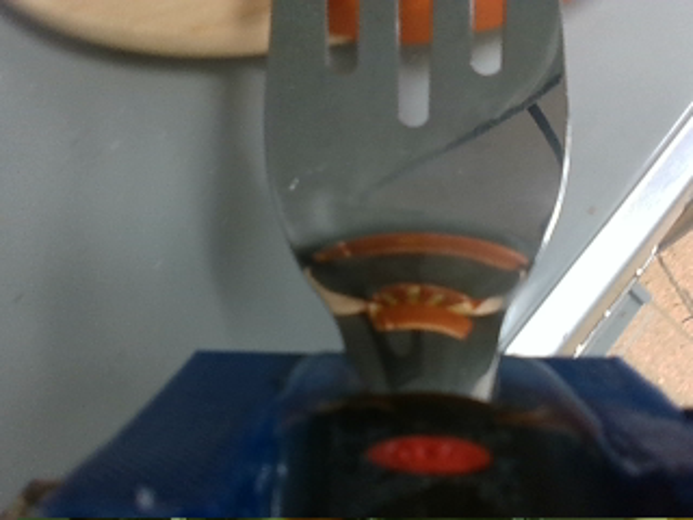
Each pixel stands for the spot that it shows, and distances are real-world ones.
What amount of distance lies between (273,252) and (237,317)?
1.6 cm

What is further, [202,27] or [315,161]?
[202,27]

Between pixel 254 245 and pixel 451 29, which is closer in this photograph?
pixel 451 29

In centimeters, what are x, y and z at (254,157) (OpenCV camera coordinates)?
(-2.2, -2.2, 14.4)

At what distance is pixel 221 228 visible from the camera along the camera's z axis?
0.462 ft

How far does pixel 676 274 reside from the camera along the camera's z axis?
1.301ft

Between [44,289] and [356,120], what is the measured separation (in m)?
0.08

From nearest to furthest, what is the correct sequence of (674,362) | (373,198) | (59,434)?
(373,198) < (59,434) < (674,362)

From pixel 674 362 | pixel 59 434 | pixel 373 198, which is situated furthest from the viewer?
pixel 674 362

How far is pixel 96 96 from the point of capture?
0.15 meters

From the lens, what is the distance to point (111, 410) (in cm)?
13.3

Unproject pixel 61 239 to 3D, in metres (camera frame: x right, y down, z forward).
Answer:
(-0.062, -0.004, 0.140)

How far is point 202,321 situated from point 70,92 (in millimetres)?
59

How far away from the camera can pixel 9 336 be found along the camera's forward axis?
0.14 metres

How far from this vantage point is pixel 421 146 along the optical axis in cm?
10.4

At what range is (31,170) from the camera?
0.14 m

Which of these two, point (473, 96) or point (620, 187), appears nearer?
point (473, 96)

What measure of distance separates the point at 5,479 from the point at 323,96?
97 mm

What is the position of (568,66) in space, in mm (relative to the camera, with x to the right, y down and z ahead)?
(47, -43, 149)

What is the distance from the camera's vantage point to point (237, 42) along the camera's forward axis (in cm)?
13.4

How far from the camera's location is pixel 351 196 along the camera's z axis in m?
0.10

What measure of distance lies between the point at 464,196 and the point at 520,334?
4.9 cm

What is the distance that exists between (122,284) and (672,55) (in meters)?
0.13
